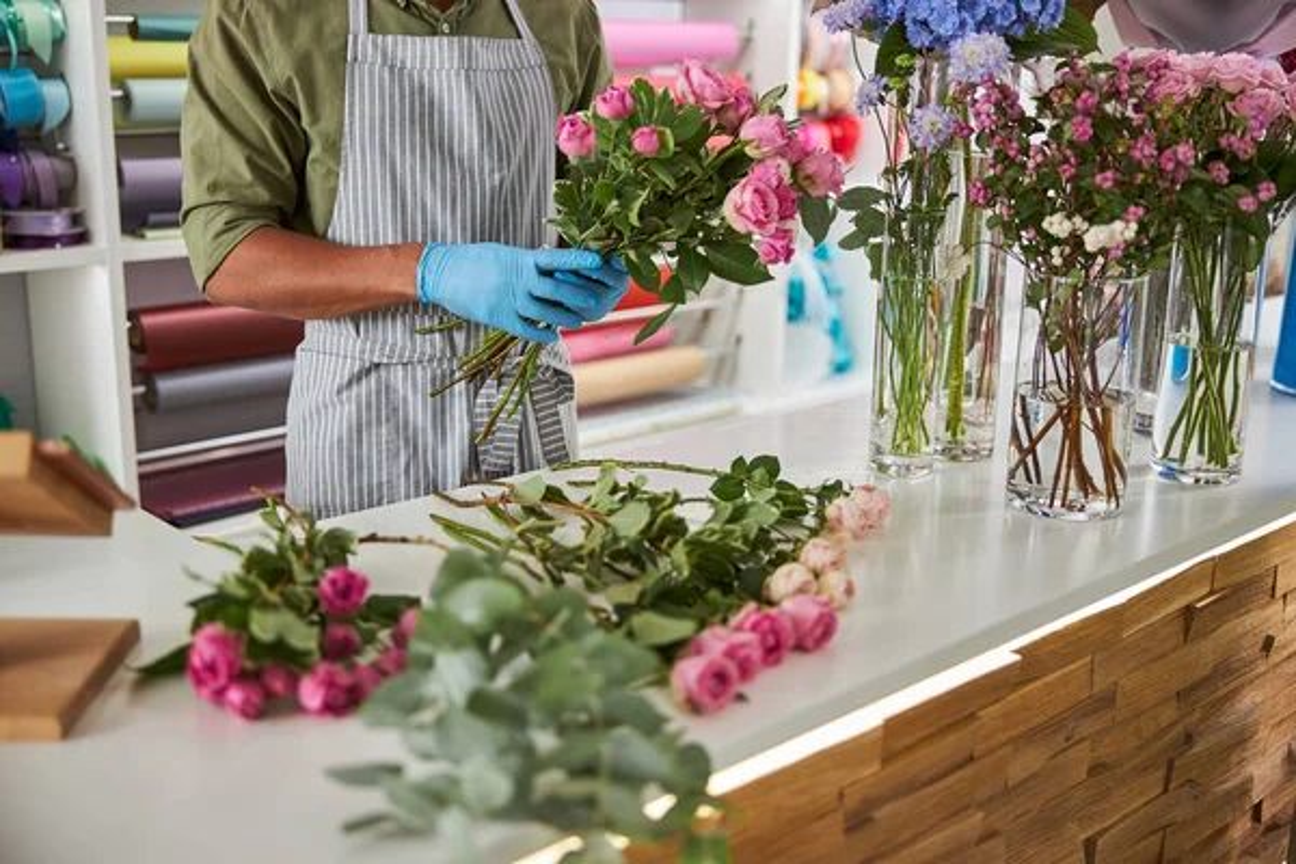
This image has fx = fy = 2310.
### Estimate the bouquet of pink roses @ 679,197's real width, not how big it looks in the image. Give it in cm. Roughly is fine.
about 23cm

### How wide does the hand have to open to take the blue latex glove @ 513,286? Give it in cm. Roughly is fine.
about 9cm

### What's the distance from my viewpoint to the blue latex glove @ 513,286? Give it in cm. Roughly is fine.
about 258cm

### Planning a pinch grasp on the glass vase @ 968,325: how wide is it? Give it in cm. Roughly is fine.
about 6cm

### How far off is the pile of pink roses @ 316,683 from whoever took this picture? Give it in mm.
about 1809mm

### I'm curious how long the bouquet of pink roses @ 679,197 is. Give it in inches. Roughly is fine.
about 17in

